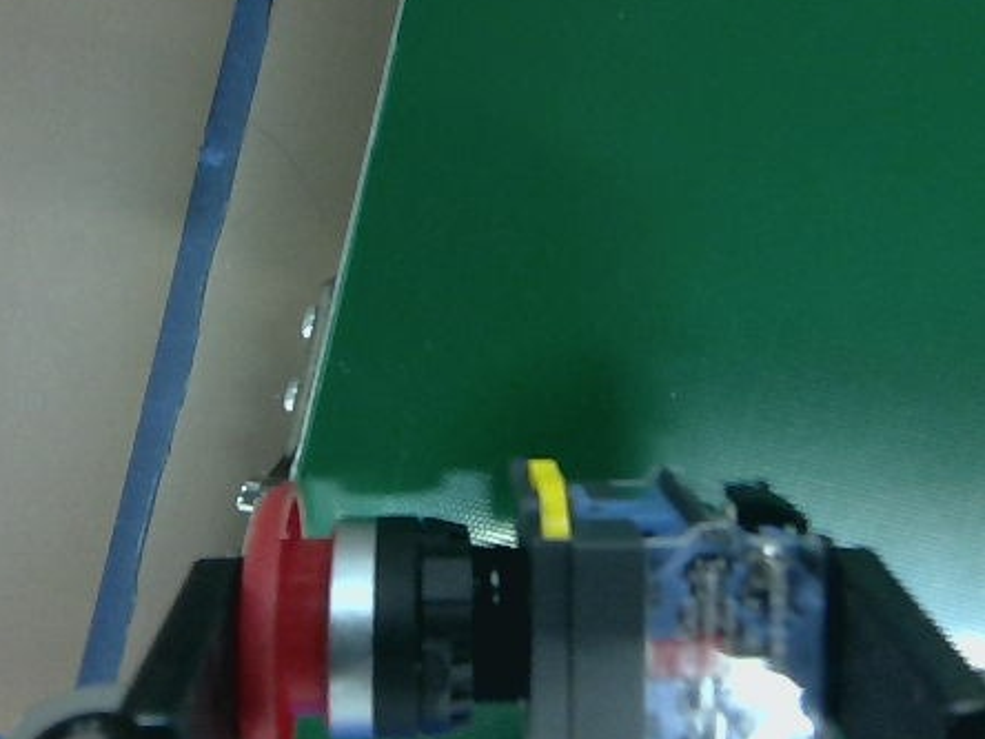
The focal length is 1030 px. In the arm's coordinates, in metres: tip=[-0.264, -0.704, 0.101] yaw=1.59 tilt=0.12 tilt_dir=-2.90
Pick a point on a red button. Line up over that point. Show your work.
Red button: pixel (462, 602)
Where the gripper would land: (525, 588)
Error right in the picture ≈ -0.009 m
Error up in the picture ≈ 0.007 m
Picture right, in the arm's axes = (cos(yaw), sin(yaw)) = (cos(1.59), sin(1.59)) = (-0.019, 1.000)
Picture up, in the arm's axes = (-sin(yaw), cos(yaw)) = (-1.000, -0.019)
Move = error right · picture right + error up · picture up = -0.009 · (-0.019, 1.000) + 0.007 · (-1.000, -0.019) = (-0.007, -0.009) m
Goal = tip + move = (-0.264, -0.704) + (-0.007, -0.009) = (-0.271, -0.713) m
Length of the move = √((-0.007)² + (-0.009)²) = 0.011 m
Lined up already (within 0.02 m)? 0.011 < 0.02, so yes
